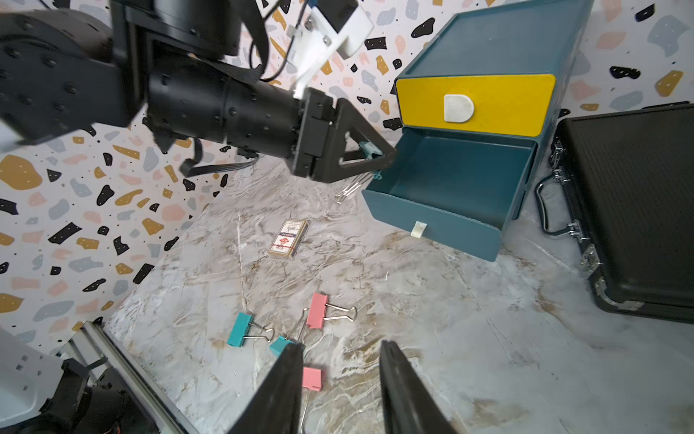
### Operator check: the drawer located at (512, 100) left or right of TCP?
right

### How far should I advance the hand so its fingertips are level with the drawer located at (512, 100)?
about 23.7 cm

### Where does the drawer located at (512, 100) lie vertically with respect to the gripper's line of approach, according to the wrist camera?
up by 7.4 cm

